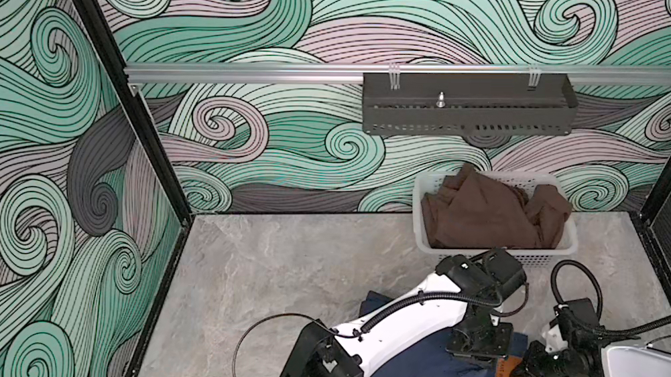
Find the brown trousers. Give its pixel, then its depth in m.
(471, 208), 1.135 m
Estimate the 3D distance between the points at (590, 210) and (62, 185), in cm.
117.7
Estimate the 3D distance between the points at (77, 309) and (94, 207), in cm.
19.3
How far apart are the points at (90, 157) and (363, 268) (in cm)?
58.6
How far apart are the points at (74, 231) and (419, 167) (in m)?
0.73
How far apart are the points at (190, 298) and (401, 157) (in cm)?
58.1
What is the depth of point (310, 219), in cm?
125.0
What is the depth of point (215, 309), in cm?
106.1
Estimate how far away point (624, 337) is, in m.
0.71
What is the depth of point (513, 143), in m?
1.15
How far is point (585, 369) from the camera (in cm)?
71.1
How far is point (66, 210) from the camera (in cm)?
83.9
